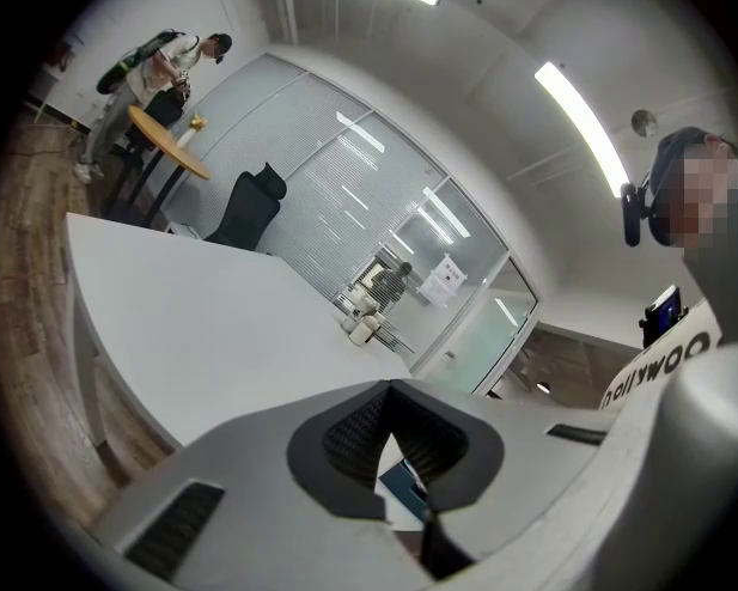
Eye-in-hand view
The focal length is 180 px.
- what depth is point x=513, y=215 at
I need it in centimetres. Roughly is fine. Write numbers in words.
- One hundred seventy-four centimetres
- what is distance between point x=390, y=293 and point x=504, y=225
I need it in centimetres. Roughly is fine. Write numbers in words.
- One hundred sixty-one centimetres
- Depth-wise, how much farther is point x=477, y=353 than point x=377, y=206? I need it in centimetres. Roughly is fine. Write numbers in words.
- Thirty-nine centimetres
